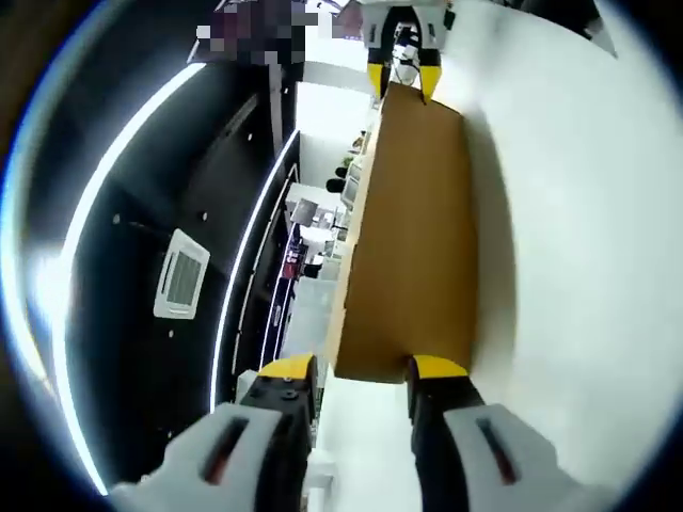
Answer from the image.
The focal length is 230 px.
The spot at pixel <329, 143> sits 533.5 centimetres from the camera.
Measured from the camera, the closer of the spot at pixel <295, 216> and the shoe box located at <412, 235> is the shoe box located at <412, 235>.
From the viewpoint of this photo, the spot at pixel <176, 184> is 185.6 centimetres away.
When the spot at pixel <445, 266> and the spot at pixel <194, 146> are compared by camera distance, the farther is the spot at pixel <194, 146>.
The picture puts the spot at pixel <395, 193> at a depth of 15.0 centimetres.
The vector from the shoe box located at <412, 235> to the spot at pixel <445, 266> has a length of 3.1 centimetres.
The distance from the camera to the spot at pixel <449, 236> is 15.3 centimetres.
The real-world distance between the spot at pixel <176, 184> and the spot at pixel <194, 146> is approximately 53.2 centimetres.
